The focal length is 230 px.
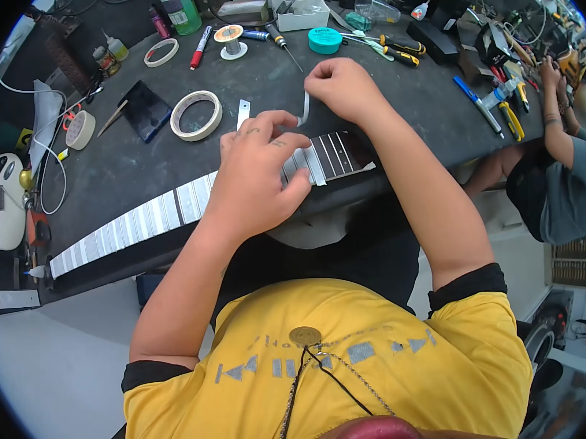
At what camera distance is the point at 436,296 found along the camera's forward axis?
263 millimetres

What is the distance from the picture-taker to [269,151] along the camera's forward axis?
0.224 m

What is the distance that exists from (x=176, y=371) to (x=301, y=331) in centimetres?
18.2

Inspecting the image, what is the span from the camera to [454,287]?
231 millimetres

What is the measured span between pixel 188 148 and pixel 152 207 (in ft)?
0.372

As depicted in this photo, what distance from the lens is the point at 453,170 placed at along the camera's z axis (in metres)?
1.039

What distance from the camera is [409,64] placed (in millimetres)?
338

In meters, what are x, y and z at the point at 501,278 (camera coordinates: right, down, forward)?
(0.287, 0.083, 0.201)

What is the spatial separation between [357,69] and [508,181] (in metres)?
0.997

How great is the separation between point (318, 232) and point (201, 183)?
0.821m

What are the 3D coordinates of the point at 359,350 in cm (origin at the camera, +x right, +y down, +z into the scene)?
(7.8, 15.7, 22.8)

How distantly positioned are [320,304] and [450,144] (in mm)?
376

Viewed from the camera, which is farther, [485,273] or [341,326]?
[341,326]

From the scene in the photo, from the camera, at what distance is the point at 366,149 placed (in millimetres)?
309

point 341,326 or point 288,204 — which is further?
point 341,326

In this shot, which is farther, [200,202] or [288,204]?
[200,202]

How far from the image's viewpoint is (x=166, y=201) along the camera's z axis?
0.283m

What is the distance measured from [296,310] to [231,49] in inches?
19.05

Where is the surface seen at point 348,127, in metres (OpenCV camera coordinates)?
(0.082, -0.136, 0.307)

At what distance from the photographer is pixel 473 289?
7.97 inches

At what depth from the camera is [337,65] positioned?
0.239 meters
